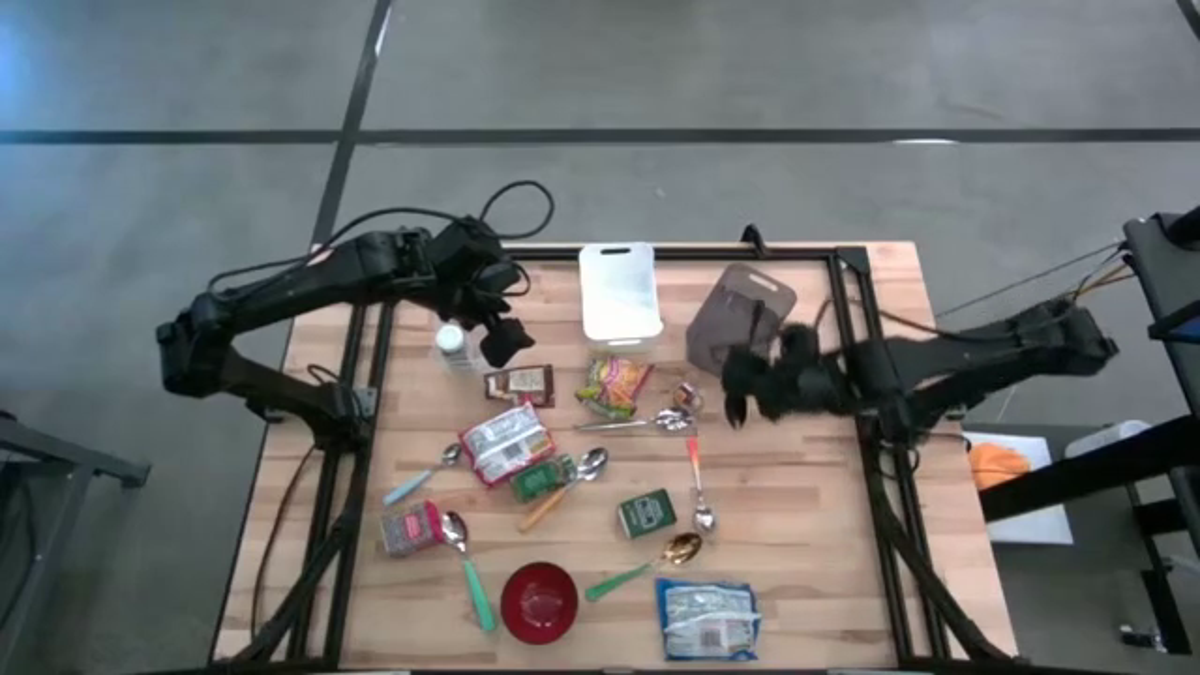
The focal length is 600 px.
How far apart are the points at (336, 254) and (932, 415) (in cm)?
83.1
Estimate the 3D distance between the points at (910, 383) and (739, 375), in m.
0.205
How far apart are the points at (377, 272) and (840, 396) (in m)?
0.543
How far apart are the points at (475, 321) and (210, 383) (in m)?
0.311
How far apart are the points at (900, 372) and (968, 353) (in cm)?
7.7
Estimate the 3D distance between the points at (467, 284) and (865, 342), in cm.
48.6
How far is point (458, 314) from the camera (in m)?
0.769
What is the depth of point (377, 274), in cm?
64.7
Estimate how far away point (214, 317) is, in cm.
63.5
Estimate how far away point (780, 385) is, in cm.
70.6
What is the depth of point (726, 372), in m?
0.808
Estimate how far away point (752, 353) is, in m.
0.808
